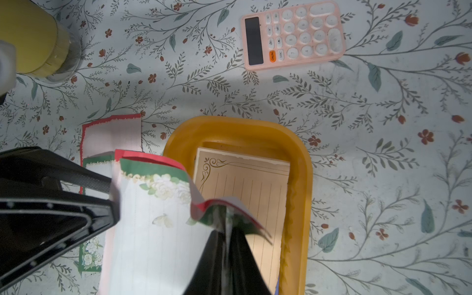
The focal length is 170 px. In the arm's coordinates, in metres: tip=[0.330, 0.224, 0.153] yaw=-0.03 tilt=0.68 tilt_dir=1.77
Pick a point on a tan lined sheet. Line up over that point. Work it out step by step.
Tan lined sheet: at (255, 184)
Spot straight below the gripper: (230, 239)
Offset right in the image ≈ 0.010 m
Offset up in the image ≈ 0.026 m
Image right, in the arm's axes = (cos(yaw), sin(yaw)) = (cos(-0.03), sin(-0.03)) = (1.000, -0.030)
Image up, in the arm's axes = (-sin(yaw), cos(yaw)) = (0.030, 1.000)
Move = offset right × image right + offset up × image up = 0.010 × (1.000, -0.030) + 0.026 × (0.030, 1.000) = (0.011, 0.026) m
Target = tip + move = (0.330, 0.224) + (0.011, 0.026) = (0.341, 0.250) m
Length of the move = √(0.011² + 0.026²) = 0.028 m
Lined up before the move (within 0.02 m)? 0.028 ≥ 0.02, so no
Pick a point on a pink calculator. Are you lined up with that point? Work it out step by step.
Pink calculator: at (293, 33)
Spot straight below the gripper: (230, 239)
Offset right in the image ≈ 0.070 m
Offset up in the image ≈ 0.230 m
Image right, in the arm's axes = (cos(yaw), sin(yaw)) = (cos(-0.03), sin(-0.03)) = (1.000, -0.030)
Image up, in the arm's axes = (-sin(yaw), cos(yaw)) = (0.030, 1.000)
Move = offset right × image right + offset up × image up = 0.070 × (1.000, -0.030) + 0.230 × (0.030, 1.000) = (0.077, 0.228) m
Target = tip + move = (0.330, 0.224) + (0.077, 0.228) = (0.407, 0.452) m
Length of the move = √(0.077² + 0.228²) = 0.241 m
Lined up (within 0.02 m)? 0.241 ≥ 0.02, so no
